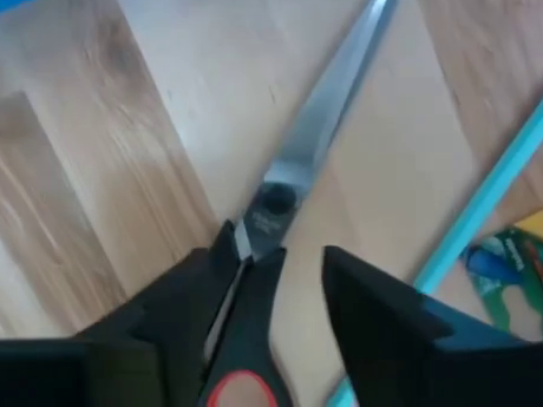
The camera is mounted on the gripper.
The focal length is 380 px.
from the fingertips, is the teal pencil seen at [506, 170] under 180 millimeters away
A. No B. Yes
B.
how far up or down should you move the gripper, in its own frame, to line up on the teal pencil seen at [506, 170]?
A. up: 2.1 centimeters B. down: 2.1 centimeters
A.
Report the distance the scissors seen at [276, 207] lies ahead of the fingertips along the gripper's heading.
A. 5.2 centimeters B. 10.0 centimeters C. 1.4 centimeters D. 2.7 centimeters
D.
